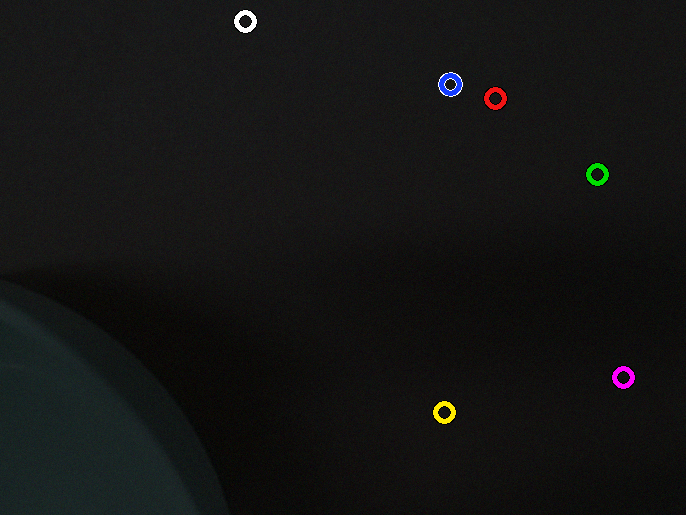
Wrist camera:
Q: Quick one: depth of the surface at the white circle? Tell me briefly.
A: Looks like 17.5 cm.
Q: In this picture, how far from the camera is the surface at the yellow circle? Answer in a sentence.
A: It's 18.1 cm away.
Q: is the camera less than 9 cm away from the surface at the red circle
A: No.
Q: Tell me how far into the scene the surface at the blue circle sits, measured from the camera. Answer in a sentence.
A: Its depth is about 17.3 cm.
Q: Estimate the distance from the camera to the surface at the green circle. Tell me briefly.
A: Close to 17.3 cm.
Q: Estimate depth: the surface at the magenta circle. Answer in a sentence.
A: The surface at the magenta circle sits about 17.7 cm away.
